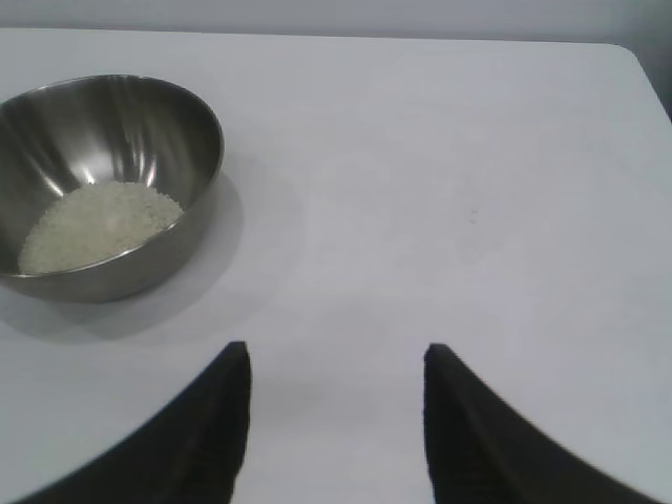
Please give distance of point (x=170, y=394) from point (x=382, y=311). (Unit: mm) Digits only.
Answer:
151
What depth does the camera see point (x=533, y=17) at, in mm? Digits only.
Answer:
628
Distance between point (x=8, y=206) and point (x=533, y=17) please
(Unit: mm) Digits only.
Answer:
570
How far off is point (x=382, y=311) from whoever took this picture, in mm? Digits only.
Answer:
381
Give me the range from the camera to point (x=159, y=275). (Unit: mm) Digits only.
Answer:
372
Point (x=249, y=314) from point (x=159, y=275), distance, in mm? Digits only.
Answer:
67
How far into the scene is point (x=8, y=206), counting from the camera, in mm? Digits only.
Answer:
405
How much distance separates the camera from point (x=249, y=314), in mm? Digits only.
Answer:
384
